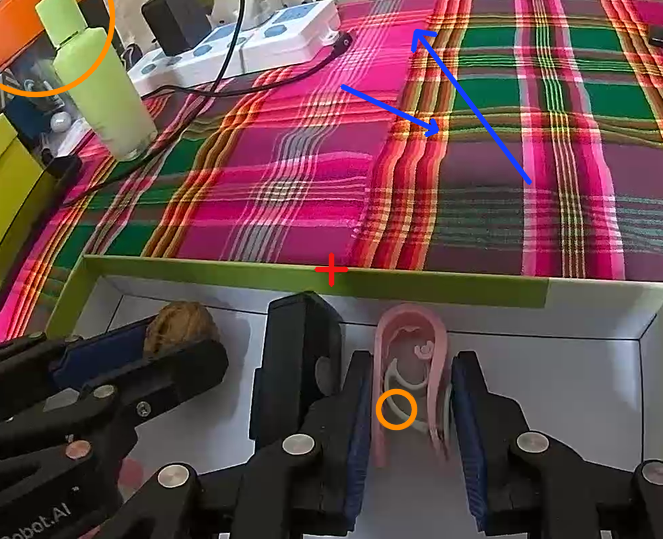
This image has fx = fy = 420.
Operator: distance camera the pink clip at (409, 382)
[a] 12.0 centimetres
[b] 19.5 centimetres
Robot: [a] 12.0 centimetres
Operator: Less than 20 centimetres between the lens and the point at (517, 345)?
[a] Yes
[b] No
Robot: [a] Yes
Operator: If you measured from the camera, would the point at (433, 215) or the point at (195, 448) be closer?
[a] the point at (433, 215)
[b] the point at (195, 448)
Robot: [b] the point at (195, 448)
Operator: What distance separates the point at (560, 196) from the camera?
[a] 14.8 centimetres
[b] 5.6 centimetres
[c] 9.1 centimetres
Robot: [a] 14.8 centimetres
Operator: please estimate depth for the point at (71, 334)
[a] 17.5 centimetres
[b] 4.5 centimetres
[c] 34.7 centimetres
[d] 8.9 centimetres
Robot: [a] 17.5 centimetres
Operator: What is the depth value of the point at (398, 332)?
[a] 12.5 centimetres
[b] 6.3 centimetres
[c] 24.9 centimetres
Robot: [a] 12.5 centimetres
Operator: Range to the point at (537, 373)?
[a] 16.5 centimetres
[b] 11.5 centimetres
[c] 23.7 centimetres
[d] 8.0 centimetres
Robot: [b] 11.5 centimetres
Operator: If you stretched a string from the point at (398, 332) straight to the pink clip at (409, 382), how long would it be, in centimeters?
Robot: 1.6 centimetres
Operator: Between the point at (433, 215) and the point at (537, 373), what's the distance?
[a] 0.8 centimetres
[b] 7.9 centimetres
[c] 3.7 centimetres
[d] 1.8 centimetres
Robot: [b] 7.9 centimetres
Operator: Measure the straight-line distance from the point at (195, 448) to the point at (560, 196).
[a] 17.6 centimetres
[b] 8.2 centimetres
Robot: [a] 17.6 centimetres
